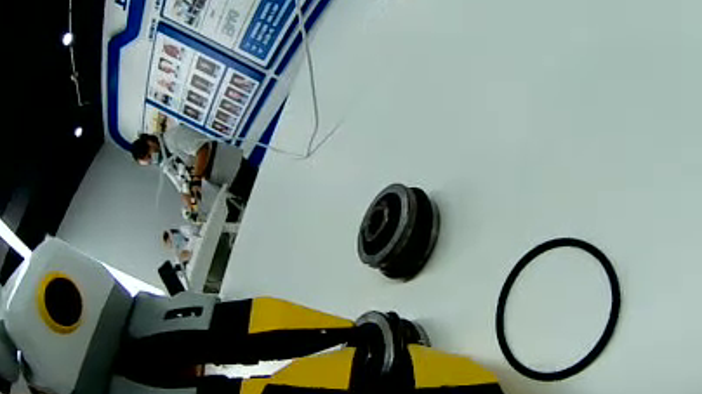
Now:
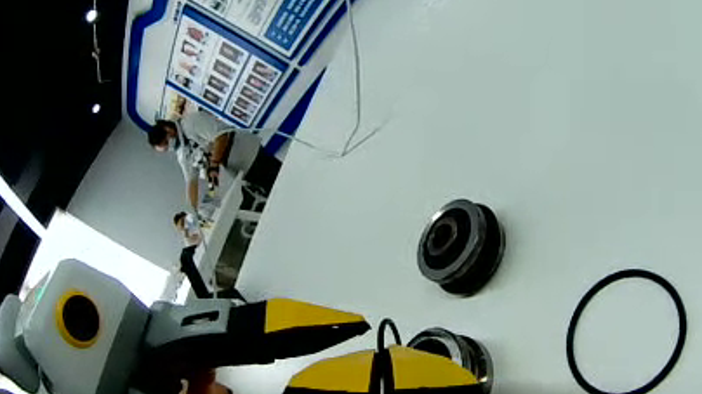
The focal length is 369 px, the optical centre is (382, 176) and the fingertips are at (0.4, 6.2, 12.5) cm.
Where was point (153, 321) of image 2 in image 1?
[137, 310]
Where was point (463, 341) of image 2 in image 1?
[399, 323]
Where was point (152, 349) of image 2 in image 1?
[134, 340]
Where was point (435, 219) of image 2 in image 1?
[372, 206]
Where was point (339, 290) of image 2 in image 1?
[308, 289]
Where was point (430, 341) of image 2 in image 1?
[367, 324]
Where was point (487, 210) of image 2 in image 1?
[420, 193]
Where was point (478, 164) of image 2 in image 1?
[418, 150]
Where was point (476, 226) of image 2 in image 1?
[406, 209]
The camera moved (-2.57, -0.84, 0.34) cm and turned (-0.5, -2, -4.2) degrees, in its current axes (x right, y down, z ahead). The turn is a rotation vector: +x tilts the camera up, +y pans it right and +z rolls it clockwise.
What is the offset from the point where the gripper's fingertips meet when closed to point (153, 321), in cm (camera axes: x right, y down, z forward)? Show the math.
Same point in image 1: (137, 310)
Lens distortion: too large to triangulate
Depth ≈ 16.6 cm
Right of the camera ≈ -12.8 cm
Down from the camera ≈ 8.2 cm
Offset = (right, down, depth) − fingertips = (-12.8, 8.2, 16.6) − (0.4, 6.2, 12.5) = (-13.2, 2.0, 4.1) cm
Would the fingertips close on that exact spot? no
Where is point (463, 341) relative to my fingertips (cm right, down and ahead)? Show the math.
Same point in image 1: (399, 323)
Lens distortion: too large to triangulate
Depth ≈ 13.2 cm
Right of the camera ≈ 3.2 cm
Down from the camera ≈ 6.5 cm
Offset = (right, down, depth) − fingertips = (3.2, 6.5, 13.2) − (0.4, 6.2, 12.5) = (2.8, 0.3, 0.7) cm
Would the fingertips close on that exact spot? maybe
